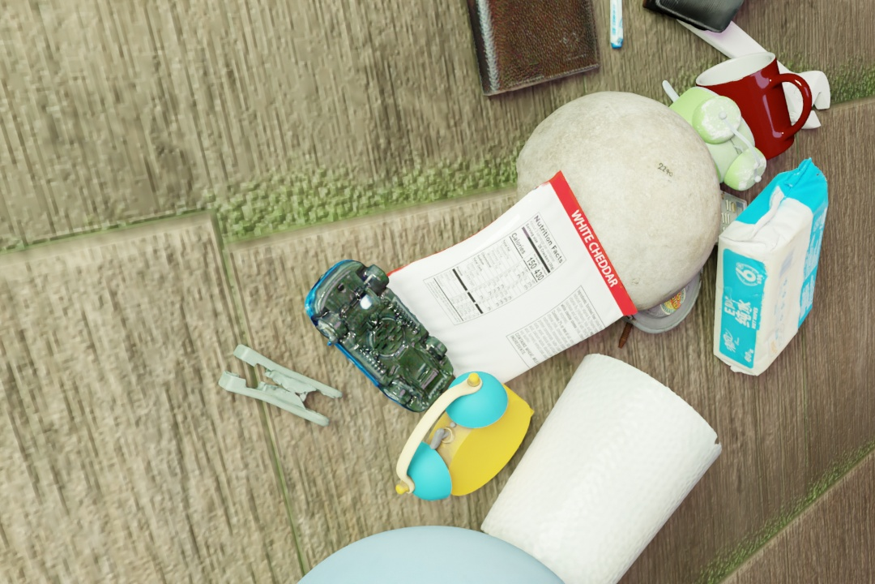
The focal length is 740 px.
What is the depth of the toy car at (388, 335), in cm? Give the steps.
Endpoints: (326, 271), (433, 401)
Physical size ≈ 11.1 cm
Apparent size = sqrt((433 - 326)^2 + (401 - 271)^2) = 168 px
Depth = focal length * physical size / apparent size = 740 * 11.1 / 168 = 48.9 cm
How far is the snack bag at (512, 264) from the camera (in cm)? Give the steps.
Endpoints: (431, 335), (597, 237)
Physical size ≈ 13.9 cm
Apparent size = sqrt((597 - 431)^2 + (335 - 237)^2) = 193 px
Depth = focal length * physical size / apparent size = 740 * 13.9 / 193 = 53.3 cm
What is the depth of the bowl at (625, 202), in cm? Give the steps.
Endpoints: (545, 118), (702, 268)
Physical size ≈ 16.6 cm
Apparent size = sqrt((702 - 545)^2 + (268 - 118)^2) = 217 px
Depth = focal length * physical size / apparent size = 740 * 16.6 / 217 = 56.6 cm
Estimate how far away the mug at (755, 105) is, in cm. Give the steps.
Endpoints: (716, 64), (792, 145)
Physical size ≈ 10.2 cm
Apparent size = sqrt((792 - 716)^2 + (145 - 64)^2) = 111 px
Depth = focal length * physical size / apparent size = 740 * 10.2 / 111 = 68.0 cm
